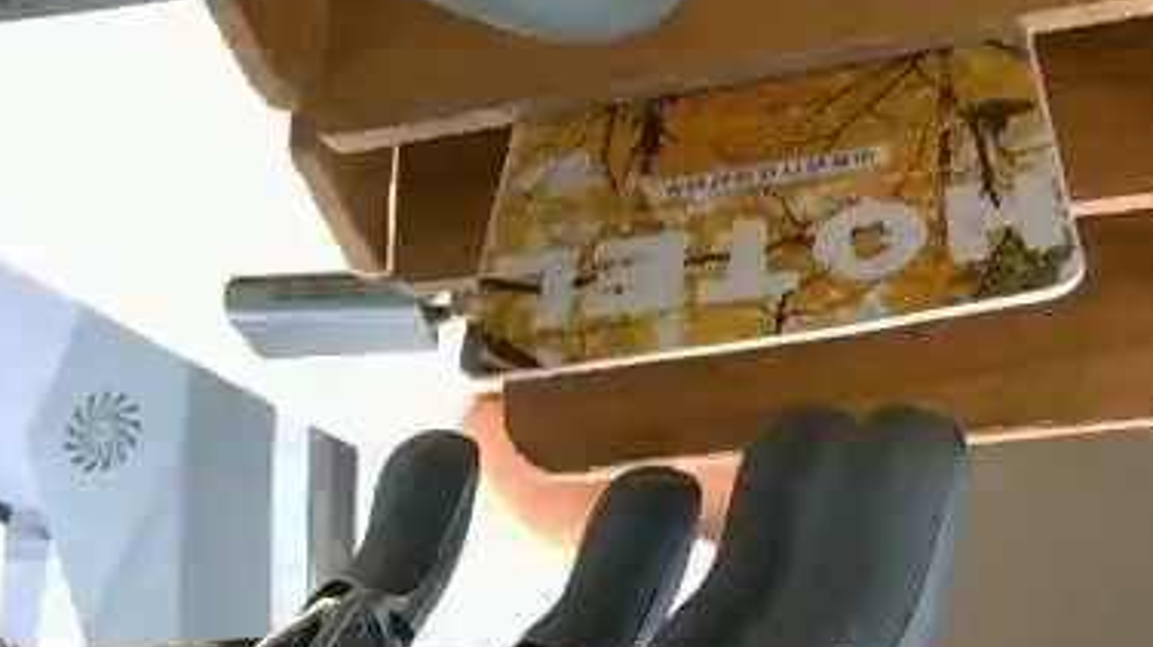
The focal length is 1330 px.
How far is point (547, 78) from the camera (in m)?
0.141
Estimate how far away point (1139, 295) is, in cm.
17.1
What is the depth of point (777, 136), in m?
0.130
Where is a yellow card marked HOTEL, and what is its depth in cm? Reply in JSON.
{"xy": [780, 210], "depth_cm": 12.1}
